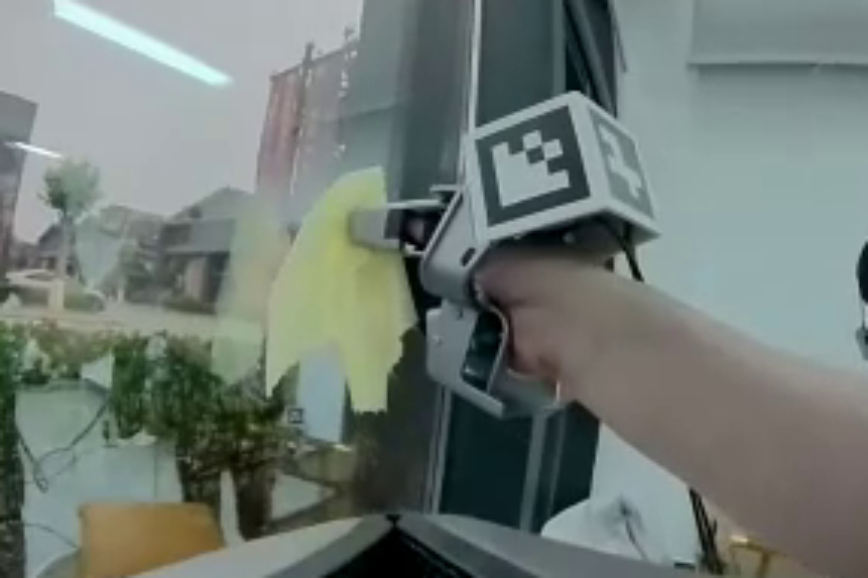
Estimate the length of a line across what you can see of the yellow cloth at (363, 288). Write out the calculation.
Actual span ≈ 10.3 cm
Opposite edges: (282, 263), (411, 304)
Span in the image = √((411 - 282)² + (304 - 263)²) = 135 px
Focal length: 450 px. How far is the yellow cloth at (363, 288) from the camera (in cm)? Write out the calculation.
Distance = focal length × actual span / span in the image = 450 × 10.3 / 135 = 34.3 cm
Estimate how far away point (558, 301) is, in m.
0.226
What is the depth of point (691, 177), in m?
1.313
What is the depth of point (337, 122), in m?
0.533
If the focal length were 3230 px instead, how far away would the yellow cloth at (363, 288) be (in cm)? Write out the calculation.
Distance = focal length × actual span / span in the image = 3230 × 10.3 / 135 = 246.4 cm
